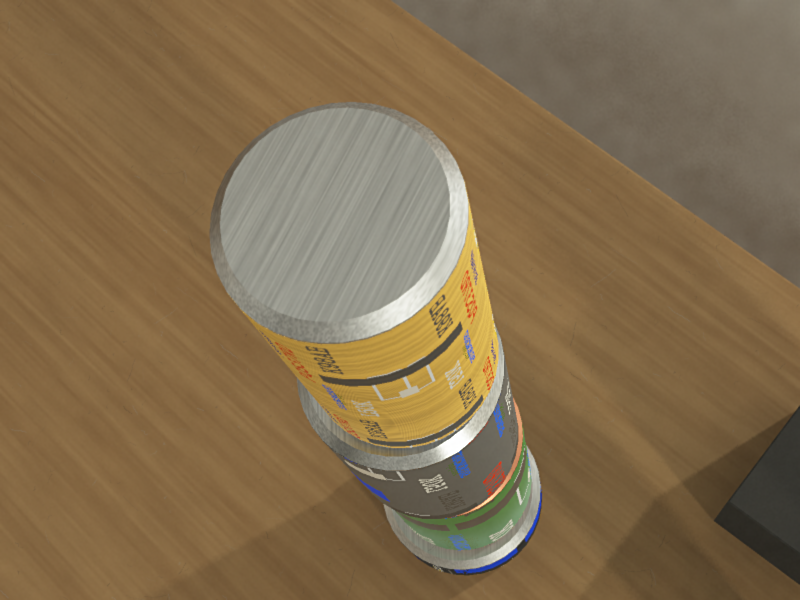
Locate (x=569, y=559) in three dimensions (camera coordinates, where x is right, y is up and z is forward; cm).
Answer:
(9.2, -14.1, 60.1)

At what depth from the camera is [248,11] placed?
2.492 ft

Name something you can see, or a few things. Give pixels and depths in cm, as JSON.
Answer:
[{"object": "can", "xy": [361, 269], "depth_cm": 26.6}]

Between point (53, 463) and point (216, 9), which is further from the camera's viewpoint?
point (216, 9)

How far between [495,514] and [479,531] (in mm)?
22

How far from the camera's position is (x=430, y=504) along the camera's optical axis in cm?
43.7

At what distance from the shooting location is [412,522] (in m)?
0.51

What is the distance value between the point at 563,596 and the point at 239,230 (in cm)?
38.8

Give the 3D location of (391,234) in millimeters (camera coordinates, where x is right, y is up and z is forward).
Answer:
(-2, 16, 268)

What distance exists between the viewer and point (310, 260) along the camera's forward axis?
10.58 inches

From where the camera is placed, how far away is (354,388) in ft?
0.99

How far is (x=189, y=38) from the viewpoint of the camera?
29.88 inches

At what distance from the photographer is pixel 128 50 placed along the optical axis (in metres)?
0.76

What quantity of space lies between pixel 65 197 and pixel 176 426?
18.1cm

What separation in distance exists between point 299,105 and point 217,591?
31.3 cm

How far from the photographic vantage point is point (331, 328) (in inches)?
10.36

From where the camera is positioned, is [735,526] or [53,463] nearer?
[735,526]

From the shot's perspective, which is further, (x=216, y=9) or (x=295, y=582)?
(x=216, y=9)
